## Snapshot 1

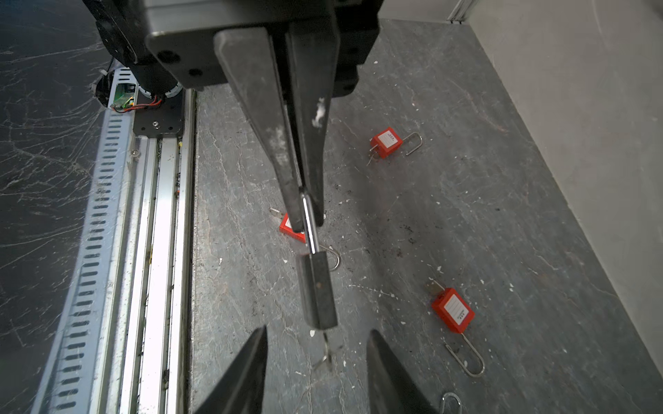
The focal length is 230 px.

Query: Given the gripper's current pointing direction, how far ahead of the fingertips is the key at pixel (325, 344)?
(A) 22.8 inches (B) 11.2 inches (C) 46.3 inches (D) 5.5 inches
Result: D
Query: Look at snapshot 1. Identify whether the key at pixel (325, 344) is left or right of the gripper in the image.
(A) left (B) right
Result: B
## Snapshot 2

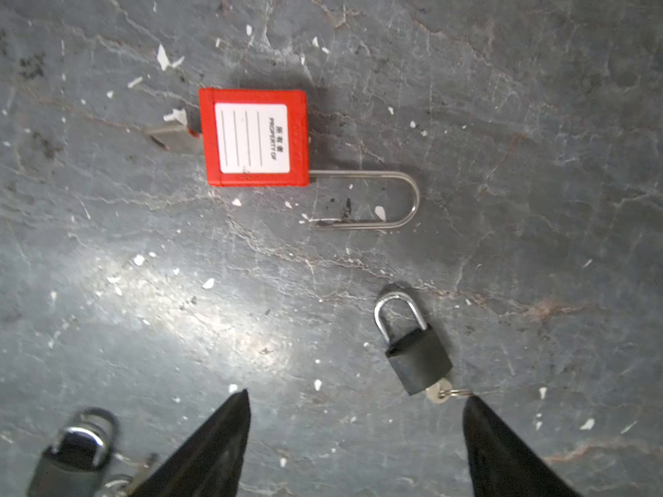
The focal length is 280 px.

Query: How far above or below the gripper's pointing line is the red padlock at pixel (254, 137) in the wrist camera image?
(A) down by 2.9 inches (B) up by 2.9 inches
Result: B
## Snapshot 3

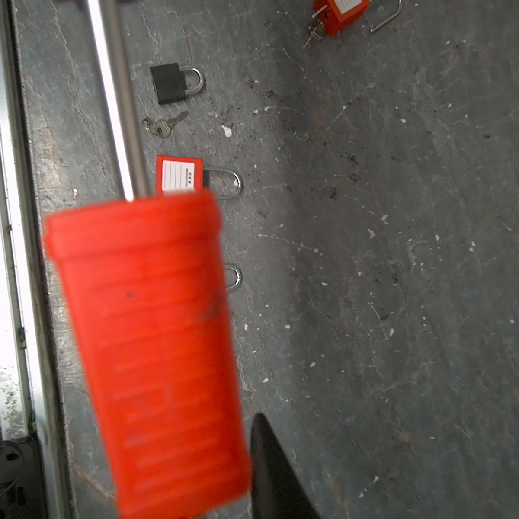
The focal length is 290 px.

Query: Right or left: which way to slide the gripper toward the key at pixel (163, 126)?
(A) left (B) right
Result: A
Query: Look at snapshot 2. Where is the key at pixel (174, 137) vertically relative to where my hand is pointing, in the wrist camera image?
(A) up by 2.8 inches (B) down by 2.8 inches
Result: A
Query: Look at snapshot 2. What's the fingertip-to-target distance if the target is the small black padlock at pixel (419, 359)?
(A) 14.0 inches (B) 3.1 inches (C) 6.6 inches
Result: B
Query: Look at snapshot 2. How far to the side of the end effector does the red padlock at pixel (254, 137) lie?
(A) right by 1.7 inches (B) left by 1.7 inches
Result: B
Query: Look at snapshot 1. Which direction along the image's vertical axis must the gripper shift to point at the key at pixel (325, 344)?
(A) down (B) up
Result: A
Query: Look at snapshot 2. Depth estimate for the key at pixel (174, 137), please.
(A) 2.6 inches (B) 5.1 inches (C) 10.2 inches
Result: B
